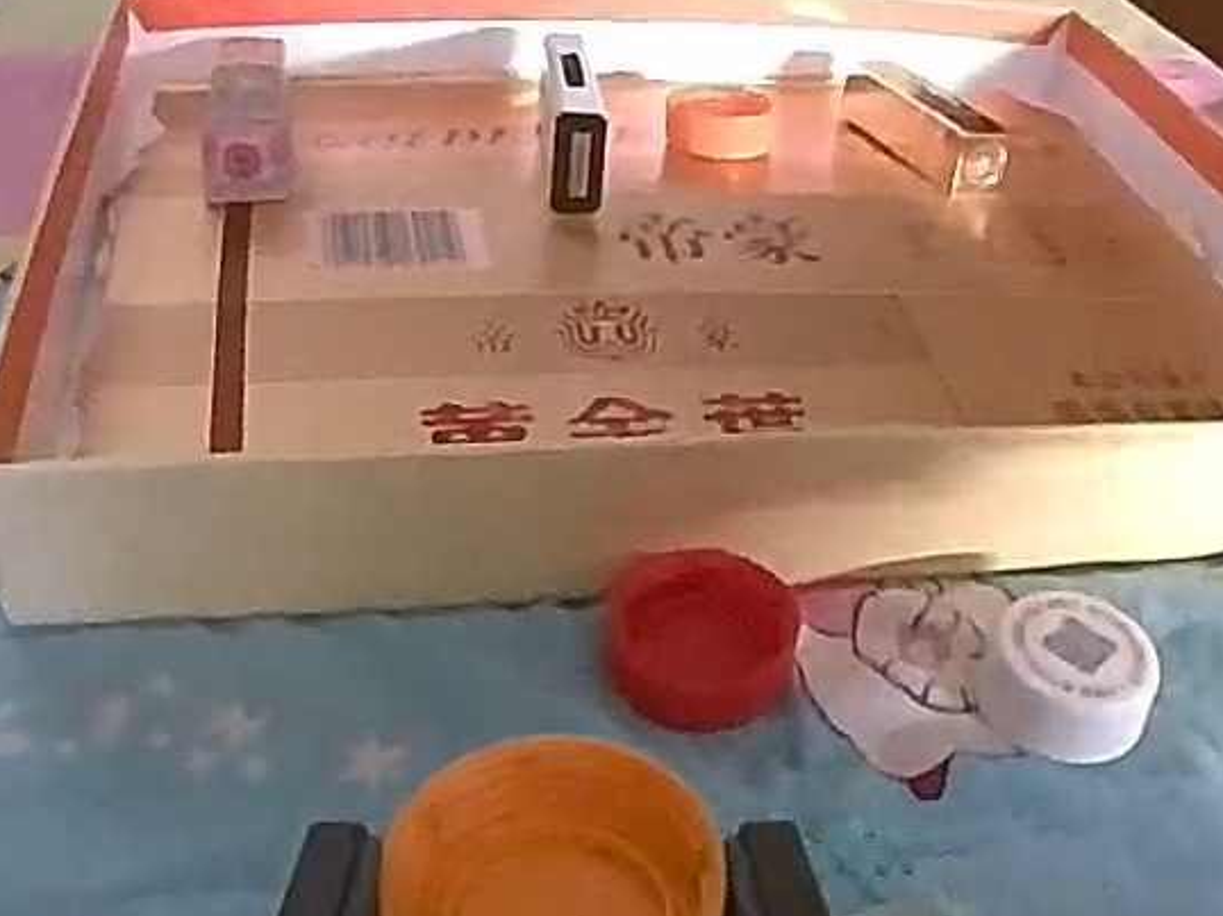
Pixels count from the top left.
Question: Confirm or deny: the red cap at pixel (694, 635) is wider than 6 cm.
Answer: No.

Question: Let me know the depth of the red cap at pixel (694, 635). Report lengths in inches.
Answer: About 8.7 in.

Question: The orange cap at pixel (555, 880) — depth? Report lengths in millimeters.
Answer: About 119 mm.

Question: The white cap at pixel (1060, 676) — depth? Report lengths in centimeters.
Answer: About 21.0 cm.

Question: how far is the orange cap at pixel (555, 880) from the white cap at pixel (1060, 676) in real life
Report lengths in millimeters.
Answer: About 121 mm.

